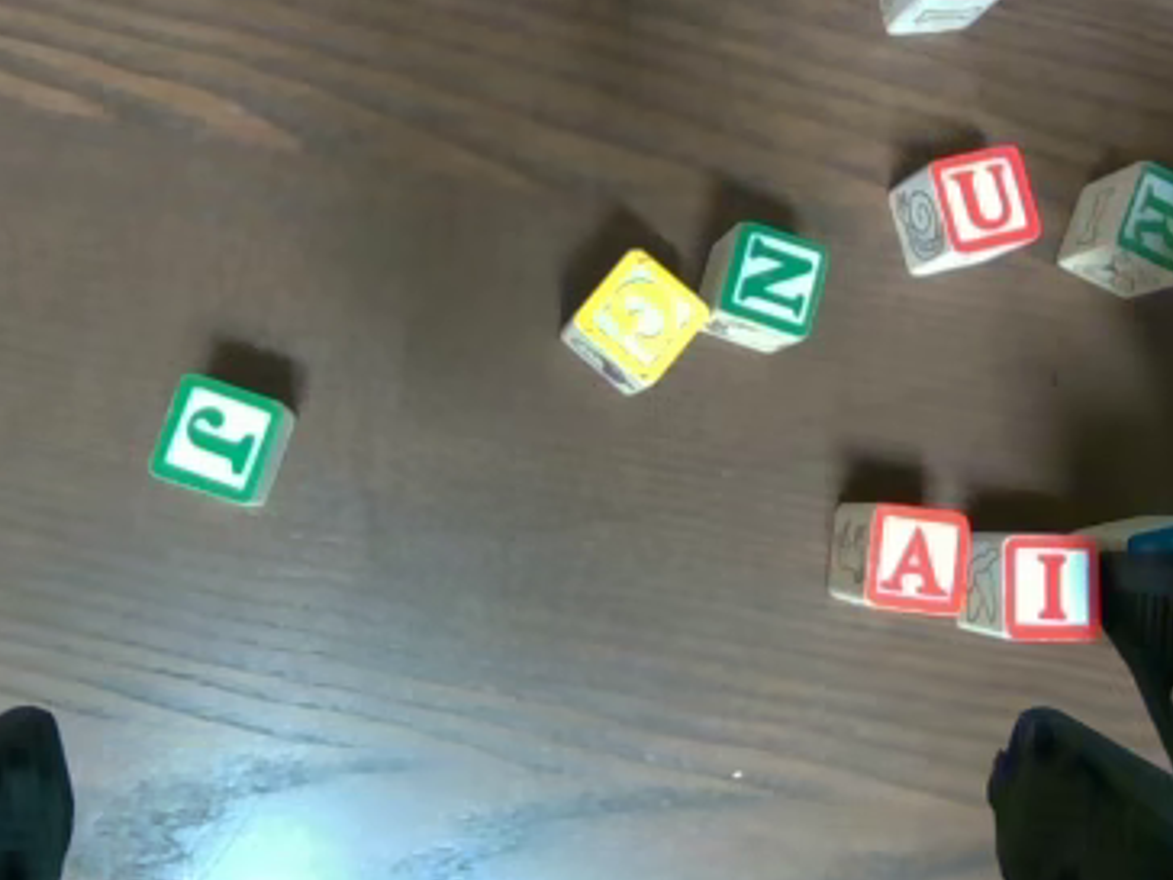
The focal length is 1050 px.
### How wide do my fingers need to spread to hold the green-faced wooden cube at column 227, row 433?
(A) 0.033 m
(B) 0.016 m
(A)

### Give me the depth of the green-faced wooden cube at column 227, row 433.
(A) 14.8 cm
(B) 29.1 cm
(B)

